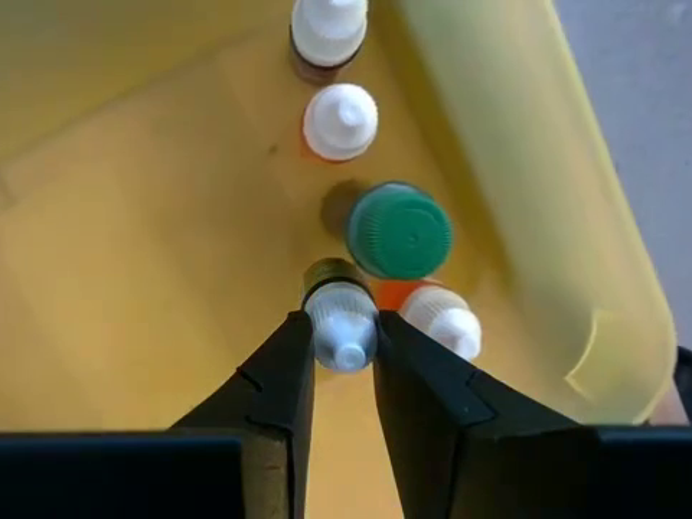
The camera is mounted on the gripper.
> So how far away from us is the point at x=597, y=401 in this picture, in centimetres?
10.3 cm, roughly.
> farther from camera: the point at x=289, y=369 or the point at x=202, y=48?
The point at x=202, y=48, I'd say.
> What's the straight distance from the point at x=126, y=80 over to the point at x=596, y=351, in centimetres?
Straight line: 13.9 cm.
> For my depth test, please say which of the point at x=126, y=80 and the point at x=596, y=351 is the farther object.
The point at x=126, y=80, it's more distant.
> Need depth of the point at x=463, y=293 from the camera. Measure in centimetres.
I'd estimate 15.7 cm.
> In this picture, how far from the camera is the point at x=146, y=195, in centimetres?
It's 13.7 cm away.
